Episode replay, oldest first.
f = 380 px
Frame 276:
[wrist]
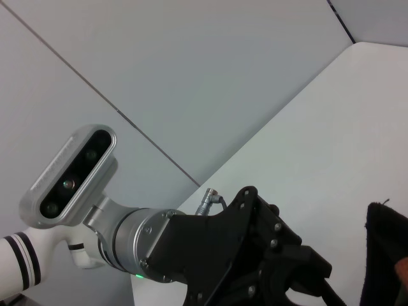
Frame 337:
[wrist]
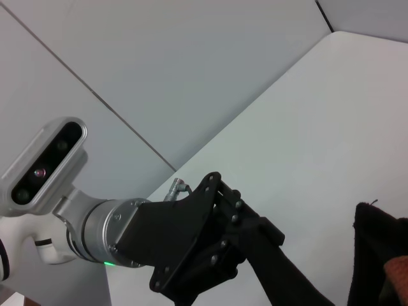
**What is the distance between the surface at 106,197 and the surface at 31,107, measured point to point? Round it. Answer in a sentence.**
The vector from the surface at 106,197 to the surface at 31,107 has a length of 9 inches.

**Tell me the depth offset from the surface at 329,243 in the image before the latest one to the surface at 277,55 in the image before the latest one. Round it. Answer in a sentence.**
The extra depth of the surface at 277,55 in the image before the latest one over the surface at 329,243 in the image before the latest one is 10 inches.

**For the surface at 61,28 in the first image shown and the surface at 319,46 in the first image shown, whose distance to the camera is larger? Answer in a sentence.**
For the surface at 61,28 in the first image shown versus the surface at 319,46 in the first image shown, the deeper object is the surface at 319,46 in the first image shown.

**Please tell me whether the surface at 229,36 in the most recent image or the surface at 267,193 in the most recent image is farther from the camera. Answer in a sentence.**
Out of the surface at 229,36 in the most recent image and the surface at 267,193 in the most recent image, the one further from the camera is the surface at 229,36 in the most recent image.

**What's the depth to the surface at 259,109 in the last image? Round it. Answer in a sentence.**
Relative to the camera, the surface at 259,109 in the last image sits at a depth of 28 inches.

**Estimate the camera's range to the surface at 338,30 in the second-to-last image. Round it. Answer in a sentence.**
The estimated depth of the surface at 338,30 in the second-to-last image from the camera is 29 inches.

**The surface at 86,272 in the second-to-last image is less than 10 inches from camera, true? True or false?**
false

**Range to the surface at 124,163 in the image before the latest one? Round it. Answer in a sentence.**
The depth of the surface at 124,163 in the image before the latest one is 28 inches.

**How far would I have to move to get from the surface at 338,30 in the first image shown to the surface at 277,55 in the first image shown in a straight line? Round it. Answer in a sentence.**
The straight-line distance between the surface at 338,30 in the first image shown and the surface at 277,55 in the first image shown is 5 inches.

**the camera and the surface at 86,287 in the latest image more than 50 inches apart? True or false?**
false

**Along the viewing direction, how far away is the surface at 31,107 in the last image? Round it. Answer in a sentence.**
The camera is separated from the surface at 31,107 in the last image by 25 inches.

